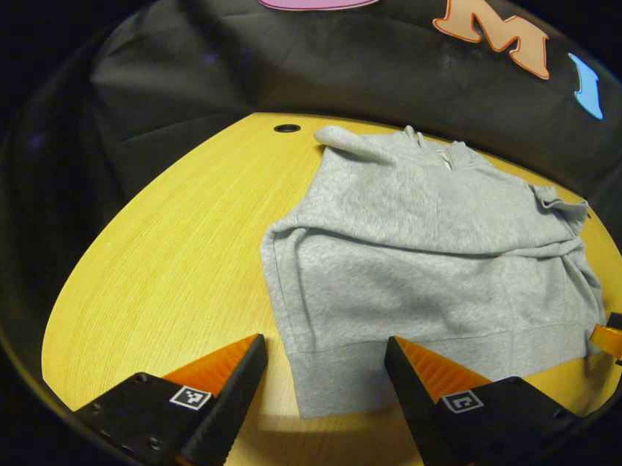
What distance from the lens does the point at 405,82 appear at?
385mm

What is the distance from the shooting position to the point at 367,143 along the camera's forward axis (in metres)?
0.246

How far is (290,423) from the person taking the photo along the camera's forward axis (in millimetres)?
105

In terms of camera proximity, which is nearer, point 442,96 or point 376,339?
point 376,339

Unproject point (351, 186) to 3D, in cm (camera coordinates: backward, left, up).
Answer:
(-24.0, -4.2, 5.6)

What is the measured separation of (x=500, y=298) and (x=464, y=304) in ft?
0.137

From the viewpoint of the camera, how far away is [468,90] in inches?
13.78

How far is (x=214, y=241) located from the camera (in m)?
0.219

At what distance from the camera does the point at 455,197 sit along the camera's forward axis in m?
0.230

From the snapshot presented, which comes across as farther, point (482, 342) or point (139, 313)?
point (139, 313)

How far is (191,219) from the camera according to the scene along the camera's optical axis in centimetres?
24.2

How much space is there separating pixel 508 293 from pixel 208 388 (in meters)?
0.235

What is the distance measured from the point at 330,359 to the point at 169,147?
2.182 feet

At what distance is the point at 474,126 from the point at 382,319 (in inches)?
22.48

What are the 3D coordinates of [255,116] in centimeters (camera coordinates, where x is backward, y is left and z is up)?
(-51.8, 14.4, 33.3)

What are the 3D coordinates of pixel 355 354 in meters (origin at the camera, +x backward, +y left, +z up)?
(-0.135, -0.028, -0.091)

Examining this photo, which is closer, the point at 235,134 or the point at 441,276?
the point at 441,276

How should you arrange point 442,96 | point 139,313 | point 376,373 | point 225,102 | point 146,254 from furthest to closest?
point 225,102
point 442,96
point 146,254
point 139,313
point 376,373

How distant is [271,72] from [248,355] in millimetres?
583

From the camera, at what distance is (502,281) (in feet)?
0.521

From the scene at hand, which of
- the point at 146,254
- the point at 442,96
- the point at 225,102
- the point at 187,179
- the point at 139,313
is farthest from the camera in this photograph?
the point at 225,102

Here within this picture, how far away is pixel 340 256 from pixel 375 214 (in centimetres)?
5.6

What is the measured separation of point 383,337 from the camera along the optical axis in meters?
0.143
